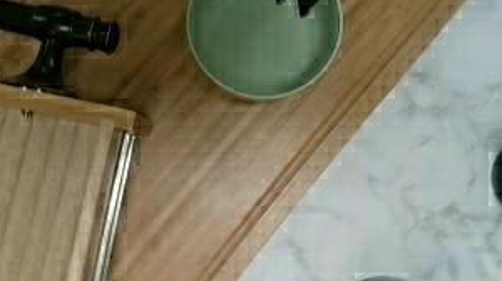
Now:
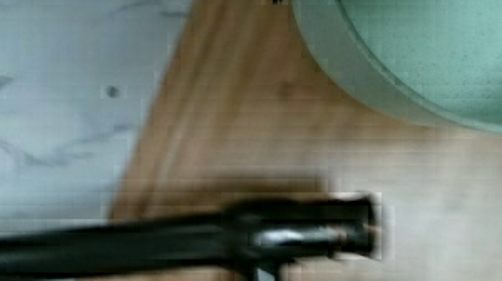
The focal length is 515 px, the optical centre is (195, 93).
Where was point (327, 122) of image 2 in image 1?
[132, 5]
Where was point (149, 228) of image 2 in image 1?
[0, 3]
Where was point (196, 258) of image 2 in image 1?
[18, 25]
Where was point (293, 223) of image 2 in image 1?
[73, 22]
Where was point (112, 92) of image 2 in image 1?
out of view
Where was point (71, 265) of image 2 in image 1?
out of view
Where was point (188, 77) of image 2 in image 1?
out of view
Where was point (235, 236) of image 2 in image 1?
[42, 19]
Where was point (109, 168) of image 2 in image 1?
out of view
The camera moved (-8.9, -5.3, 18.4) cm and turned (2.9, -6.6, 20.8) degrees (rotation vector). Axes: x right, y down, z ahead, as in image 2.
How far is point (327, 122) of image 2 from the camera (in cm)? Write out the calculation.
Match in image 1: (132, 5)
Lens distortion: small
Without the rotation = (132, 5) rotated by (-2.9, 6.6, -20.8) degrees = (169, 49)
Disparity in x = 169 - 327 = -158 px
Pixels from centre = 169 - 195 = -26 px
Depth = (focal length * move right - pixels from centre * move ahead) / disparity = (515 * (-8.9) - (-26) * 18.4) / (-158) = (-4583.5 - (-478.4)) / (-158) = -4105.1 / (-158) = 26.0 cm
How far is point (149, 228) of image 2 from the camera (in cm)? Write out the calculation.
Match in image 1: (0, 3)
Lens distortion: small
Without the rotation = (0, 3) rotated by (-2.9, 6.6, -20.8) degrees = (51, 93)
Disparity in y = 93 - 228 = -135 px
Pixels from centre = 93 - 93 = 0 px
Depth = (focal length * move down - pixels from centre * move ahead) / disparity = (515 * (-5.3) - 0 * 18.4) / (-135) = (-2729.5 - 0) / (-135) = -2729.5 / (-135) = 20.2 cm
